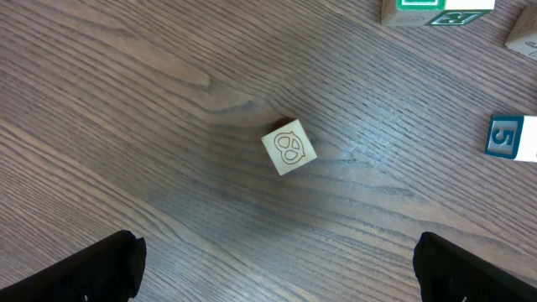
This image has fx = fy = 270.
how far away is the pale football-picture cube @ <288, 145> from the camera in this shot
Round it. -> 19 cm.
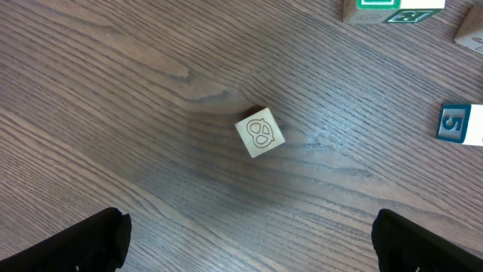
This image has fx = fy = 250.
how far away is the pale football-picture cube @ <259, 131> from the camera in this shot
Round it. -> 19 cm.
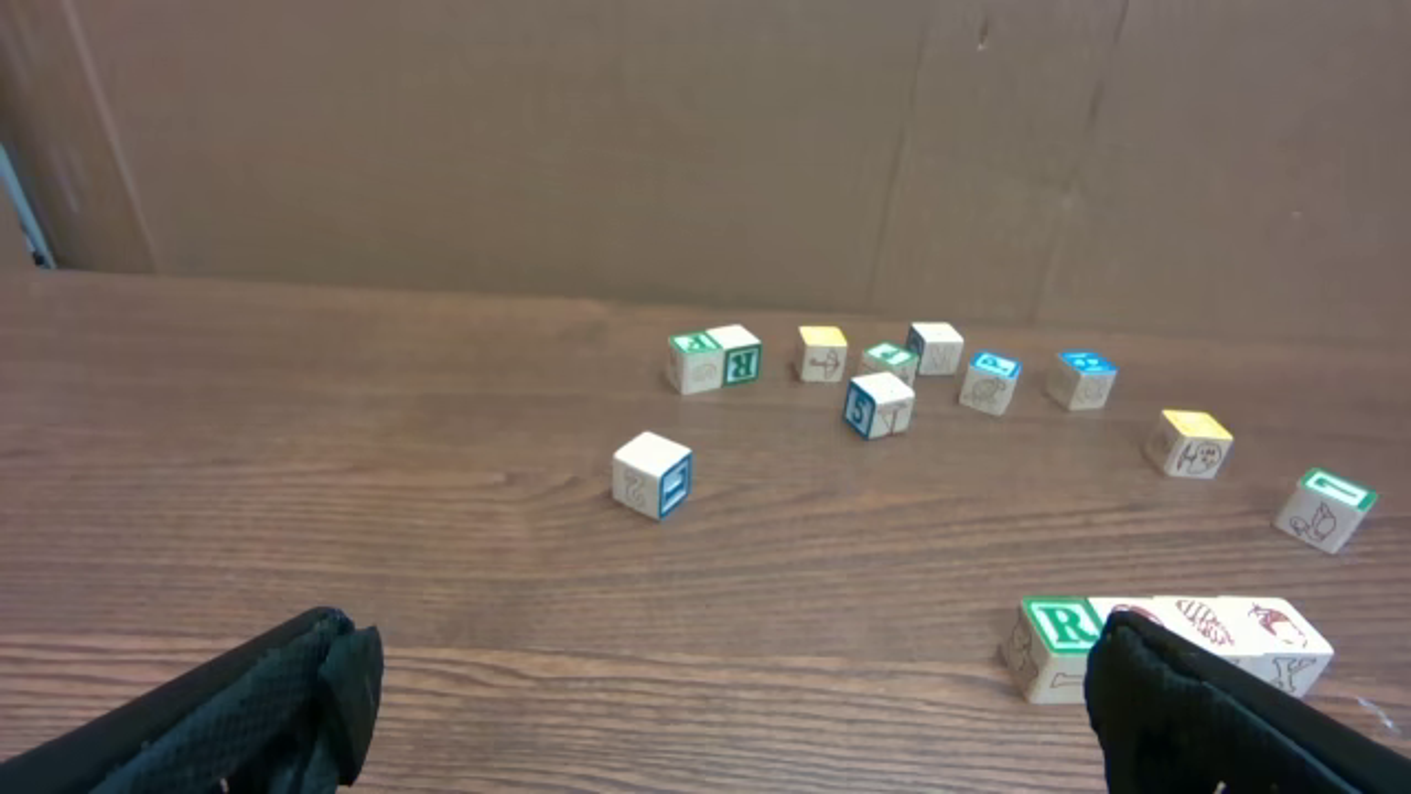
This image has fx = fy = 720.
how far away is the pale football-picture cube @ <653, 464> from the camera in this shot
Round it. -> 36 cm.
